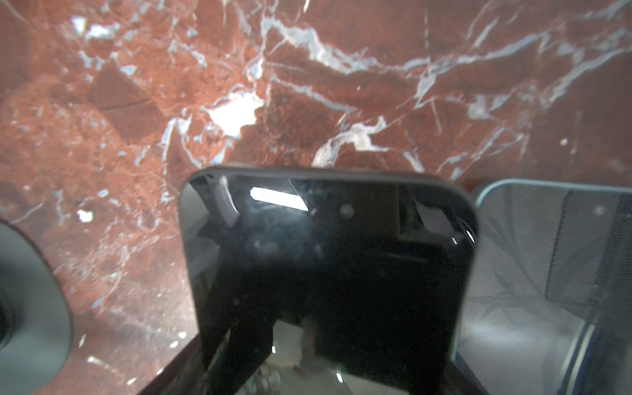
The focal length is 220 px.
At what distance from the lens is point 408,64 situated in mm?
87

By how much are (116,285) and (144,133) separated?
64 millimetres

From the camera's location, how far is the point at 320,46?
8.8cm

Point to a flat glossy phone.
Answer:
(325, 255)

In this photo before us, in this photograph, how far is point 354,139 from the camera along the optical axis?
90 mm

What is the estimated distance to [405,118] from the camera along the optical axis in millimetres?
89

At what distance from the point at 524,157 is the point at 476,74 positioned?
0.120ft

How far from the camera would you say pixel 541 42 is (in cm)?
8.5

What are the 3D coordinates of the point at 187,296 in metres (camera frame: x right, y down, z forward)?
(-0.053, 0.040, 0.098)

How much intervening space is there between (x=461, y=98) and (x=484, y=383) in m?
0.107

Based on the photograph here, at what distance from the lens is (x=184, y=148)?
93mm

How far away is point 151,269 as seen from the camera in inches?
3.85

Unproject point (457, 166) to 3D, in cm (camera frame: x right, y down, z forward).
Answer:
(6.1, -1.2, 9.0)

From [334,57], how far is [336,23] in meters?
0.012

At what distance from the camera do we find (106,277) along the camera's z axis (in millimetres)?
99
